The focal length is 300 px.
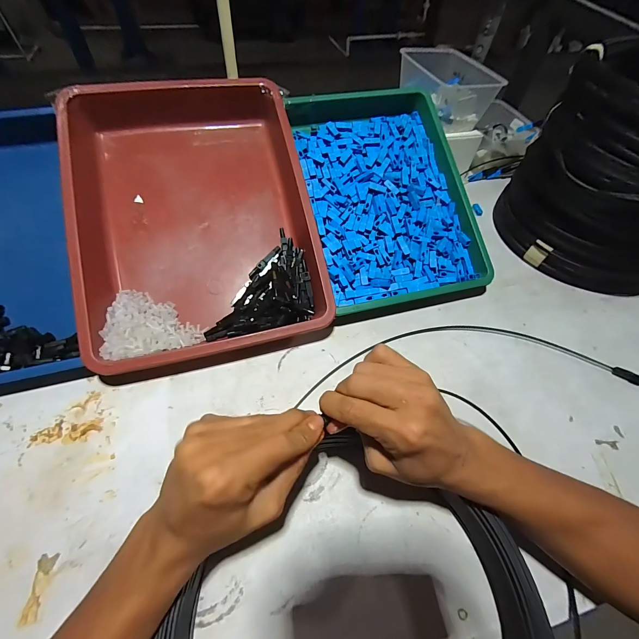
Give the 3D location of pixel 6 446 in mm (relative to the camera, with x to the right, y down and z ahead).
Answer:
(-297, 121, 288)

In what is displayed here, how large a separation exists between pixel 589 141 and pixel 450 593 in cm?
47.1

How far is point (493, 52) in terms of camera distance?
1326mm

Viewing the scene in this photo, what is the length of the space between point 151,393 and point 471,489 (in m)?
0.312

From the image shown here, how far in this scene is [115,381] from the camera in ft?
1.086

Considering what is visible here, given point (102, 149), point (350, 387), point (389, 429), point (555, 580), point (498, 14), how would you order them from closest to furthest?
point (389, 429), point (350, 387), point (555, 580), point (102, 149), point (498, 14)

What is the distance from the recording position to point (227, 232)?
405 millimetres

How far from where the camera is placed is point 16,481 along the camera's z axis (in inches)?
10.76

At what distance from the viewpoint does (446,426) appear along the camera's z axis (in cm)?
20.6

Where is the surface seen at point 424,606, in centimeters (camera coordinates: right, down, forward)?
(8.2, 22.2, 23.5)

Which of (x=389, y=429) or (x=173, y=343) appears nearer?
(x=389, y=429)

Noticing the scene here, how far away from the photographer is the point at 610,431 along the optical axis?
321 millimetres

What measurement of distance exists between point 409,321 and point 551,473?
0.207 m

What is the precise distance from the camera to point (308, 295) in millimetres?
380

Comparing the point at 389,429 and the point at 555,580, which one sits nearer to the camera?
the point at 389,429

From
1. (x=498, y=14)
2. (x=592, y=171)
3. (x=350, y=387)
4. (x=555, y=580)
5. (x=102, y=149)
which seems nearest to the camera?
(x=350, y=387)

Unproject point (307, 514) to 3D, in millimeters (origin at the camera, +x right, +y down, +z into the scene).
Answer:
(-10, 173, 269)

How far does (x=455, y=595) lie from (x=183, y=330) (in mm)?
359

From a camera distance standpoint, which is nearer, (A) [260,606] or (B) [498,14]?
(A) [260,606]

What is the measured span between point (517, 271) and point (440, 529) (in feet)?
1.230

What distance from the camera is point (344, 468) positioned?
292 millimetres

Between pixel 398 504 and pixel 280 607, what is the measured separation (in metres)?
0.122

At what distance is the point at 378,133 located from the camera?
1.492 feet
